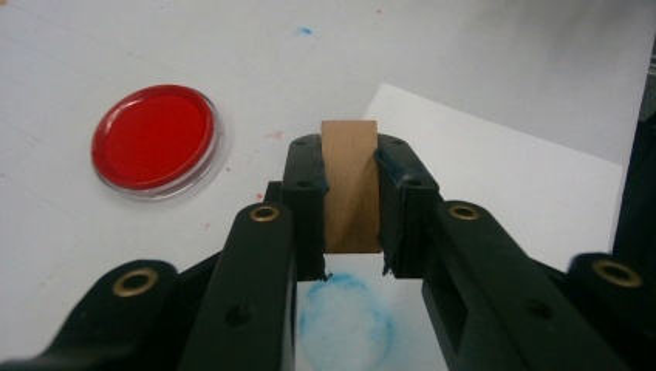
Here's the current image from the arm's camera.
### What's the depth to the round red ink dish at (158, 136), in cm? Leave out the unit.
20.7

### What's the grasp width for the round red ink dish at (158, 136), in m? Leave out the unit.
0.077

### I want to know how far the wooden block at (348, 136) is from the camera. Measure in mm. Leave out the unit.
100

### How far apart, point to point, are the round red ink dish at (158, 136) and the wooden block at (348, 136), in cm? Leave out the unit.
15.5

